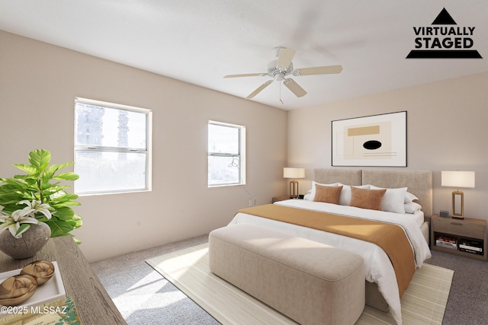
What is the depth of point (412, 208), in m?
3.35
